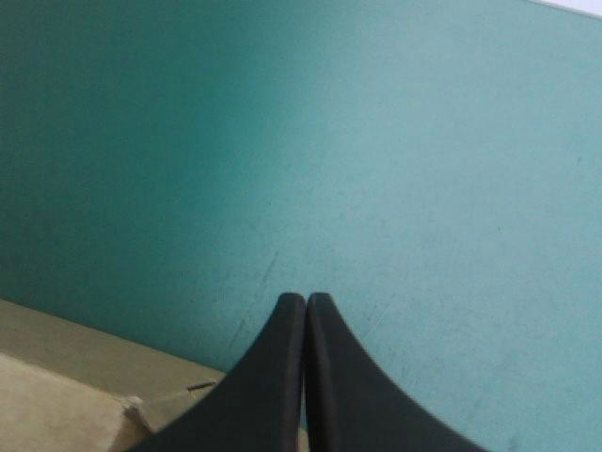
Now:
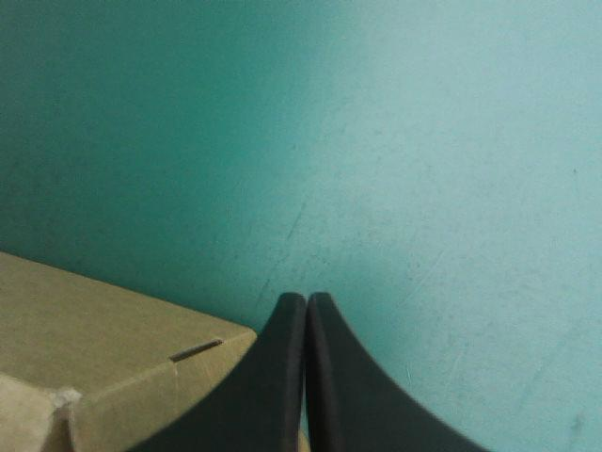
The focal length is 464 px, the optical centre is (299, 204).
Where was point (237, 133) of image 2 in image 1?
[218, 190]
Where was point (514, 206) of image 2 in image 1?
[452, 256]
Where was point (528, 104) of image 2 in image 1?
[460, 174]
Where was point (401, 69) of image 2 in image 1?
[358, 141]
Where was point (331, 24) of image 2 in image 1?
[301, 103]
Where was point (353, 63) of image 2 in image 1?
[319, 135]
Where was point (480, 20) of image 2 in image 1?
[420, 106]
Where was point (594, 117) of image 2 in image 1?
[512, 185]
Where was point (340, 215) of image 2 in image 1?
[308, 262]
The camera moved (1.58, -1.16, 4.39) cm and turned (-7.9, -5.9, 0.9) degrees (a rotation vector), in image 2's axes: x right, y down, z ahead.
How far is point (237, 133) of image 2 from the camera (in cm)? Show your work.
Same point in image 1: (218, 190)
Lens distortion: small
Without the rotation = (218, 190) rotated by (7.9, 5.9, -0.9) degrees = (265, 127)
Parallax in x = 265 - 237 = 28 px
Pixels from centre = 265 - 299 = -34 px
Depth = (focal length * move right - pixels from centre * move ahead) / parallax = (464 * 1.58 - (-34) * 4.39) / 28 = (733.12 - (-149.26)) / 28 = 882.38 / 28 = 31.5 cm
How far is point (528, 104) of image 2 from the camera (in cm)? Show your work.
Same point in image 1: (460, 174)
Lens distortion: small
Without the rotation = (460, 174) rotated by (7.9, 5.9, -0.9) degrees = (519, 103)
Parallax in x = 519 - 528 = -9 px, too small to triangulate
Depth ~ 28.9 cm
